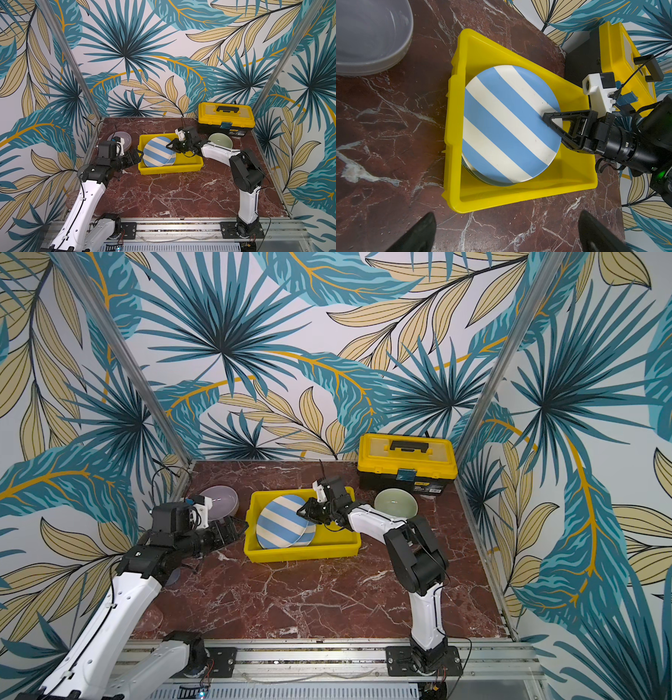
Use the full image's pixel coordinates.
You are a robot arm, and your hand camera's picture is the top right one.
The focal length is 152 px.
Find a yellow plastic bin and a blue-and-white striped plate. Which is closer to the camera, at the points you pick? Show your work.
Yellow plastic bin: pixel (524, 195), depth ≈ 24.0 cm
Blue-and-white striped plate: pixel (506, 123), depth ≈ 28.1 cm
Comparison: 24.0 < 28.1
Answer: yellow plastic bin
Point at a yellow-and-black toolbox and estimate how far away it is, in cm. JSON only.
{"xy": [618, 55], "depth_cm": 40.9}
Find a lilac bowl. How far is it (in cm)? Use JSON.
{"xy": [350, 33], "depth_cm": 22.3}
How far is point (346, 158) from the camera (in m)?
0.201
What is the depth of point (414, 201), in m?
0.237
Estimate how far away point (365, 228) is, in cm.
20.0
